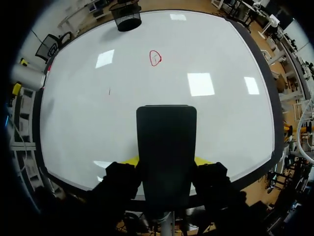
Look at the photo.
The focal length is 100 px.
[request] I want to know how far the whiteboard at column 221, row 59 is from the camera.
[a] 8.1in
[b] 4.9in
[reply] [a] 8.1in
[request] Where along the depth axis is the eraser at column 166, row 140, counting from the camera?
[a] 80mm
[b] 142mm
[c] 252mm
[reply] [a] 80mm
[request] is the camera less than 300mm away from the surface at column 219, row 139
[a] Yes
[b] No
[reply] [a] Yes
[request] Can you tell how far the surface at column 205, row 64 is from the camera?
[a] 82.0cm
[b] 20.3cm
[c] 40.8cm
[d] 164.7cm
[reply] [b] 20.3cm
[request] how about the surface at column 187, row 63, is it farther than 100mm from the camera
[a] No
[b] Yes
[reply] [b] Yes
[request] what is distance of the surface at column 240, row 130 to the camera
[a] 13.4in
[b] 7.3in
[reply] [b] 7.3in
